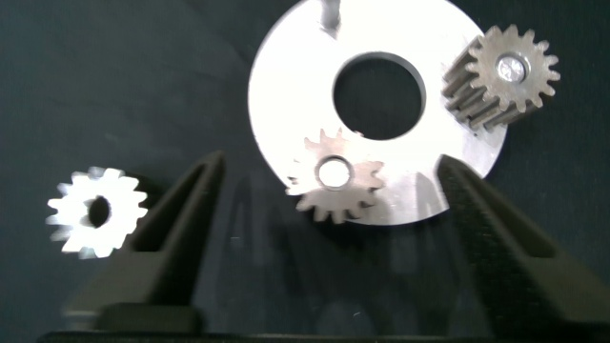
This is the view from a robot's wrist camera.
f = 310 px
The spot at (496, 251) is 7.8 centimeters above the tabletop.
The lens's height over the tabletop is 16.5 centimeters.
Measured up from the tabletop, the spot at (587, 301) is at 9.6 centimeters.
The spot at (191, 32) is 0.0 centimeters above the tabletop.
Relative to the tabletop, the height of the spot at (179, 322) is 10.0 centimeters.
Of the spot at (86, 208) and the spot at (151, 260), the spot at (151, 260) is higher.
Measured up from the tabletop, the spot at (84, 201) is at 2.4 centimeters.
